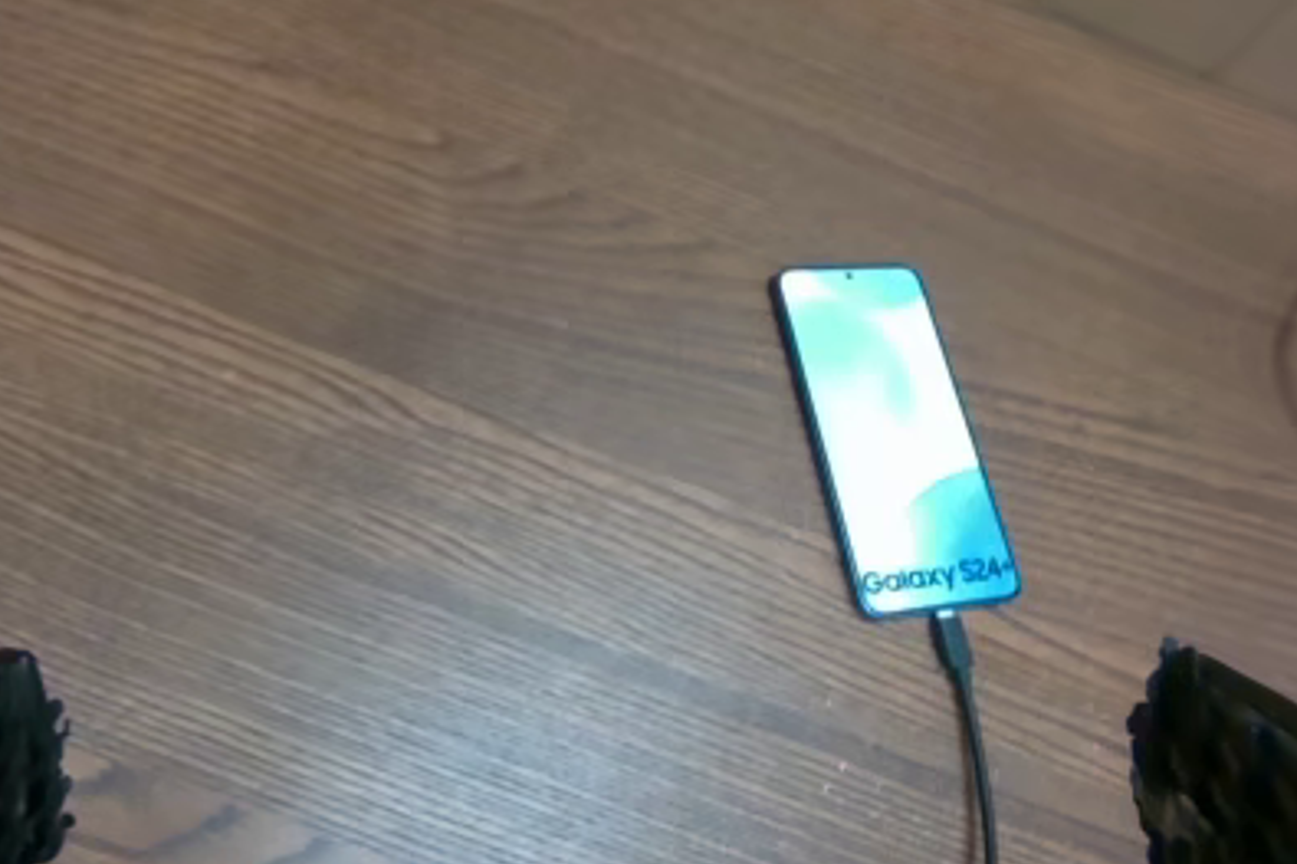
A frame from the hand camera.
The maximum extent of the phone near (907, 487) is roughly 15.4 cm.
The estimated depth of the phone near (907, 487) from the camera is 44.9 cm.
